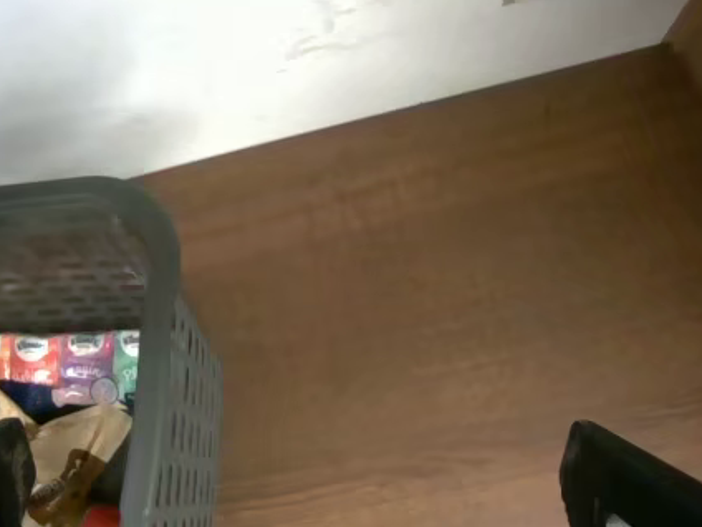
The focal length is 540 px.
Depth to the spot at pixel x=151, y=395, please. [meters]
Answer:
0.292
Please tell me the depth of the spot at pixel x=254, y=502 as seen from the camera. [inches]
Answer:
20.4
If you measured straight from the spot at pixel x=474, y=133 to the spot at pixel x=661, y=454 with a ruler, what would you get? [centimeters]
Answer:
38.7
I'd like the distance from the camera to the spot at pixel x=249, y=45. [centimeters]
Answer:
53.7
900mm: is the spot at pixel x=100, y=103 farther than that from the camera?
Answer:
no
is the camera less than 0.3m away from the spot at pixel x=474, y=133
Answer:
no
